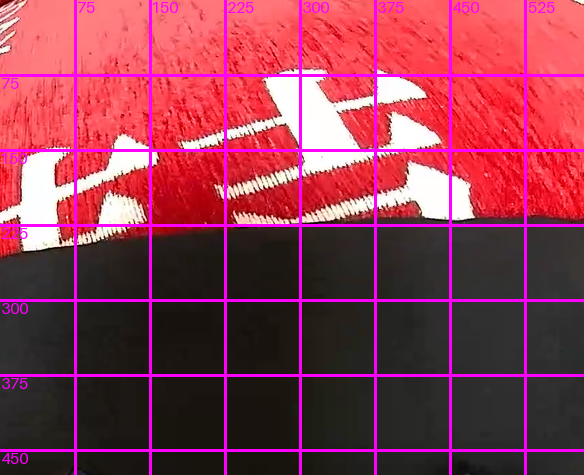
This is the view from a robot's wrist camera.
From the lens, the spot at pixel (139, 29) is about 21.5 centimetres away.
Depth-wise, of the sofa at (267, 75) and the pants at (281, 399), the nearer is the pants.
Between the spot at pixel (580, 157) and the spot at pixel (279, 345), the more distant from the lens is the spot at pixel (580, 157).
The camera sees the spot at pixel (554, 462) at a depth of 10.8 centimetres.
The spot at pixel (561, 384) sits 11.8 centimetres from the camera.
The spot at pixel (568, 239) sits 14.4 centimetres from the camera.
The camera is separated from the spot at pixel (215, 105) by 17.6 centimetres.
